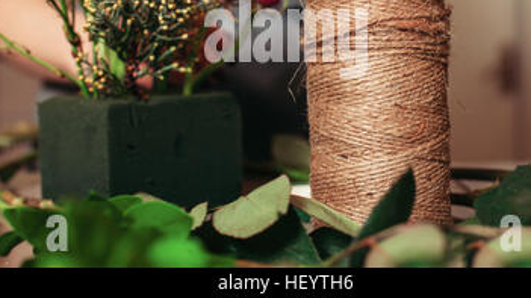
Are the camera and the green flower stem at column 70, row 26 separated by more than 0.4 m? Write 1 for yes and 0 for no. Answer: 1
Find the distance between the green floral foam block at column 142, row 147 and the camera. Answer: 62.5 cm
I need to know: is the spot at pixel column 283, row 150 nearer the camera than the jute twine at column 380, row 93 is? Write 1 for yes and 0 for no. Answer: 0
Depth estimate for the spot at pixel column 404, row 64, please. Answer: 56.1 cm
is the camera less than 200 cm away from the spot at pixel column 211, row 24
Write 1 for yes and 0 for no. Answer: 1
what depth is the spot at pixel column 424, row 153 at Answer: 56.5 cm
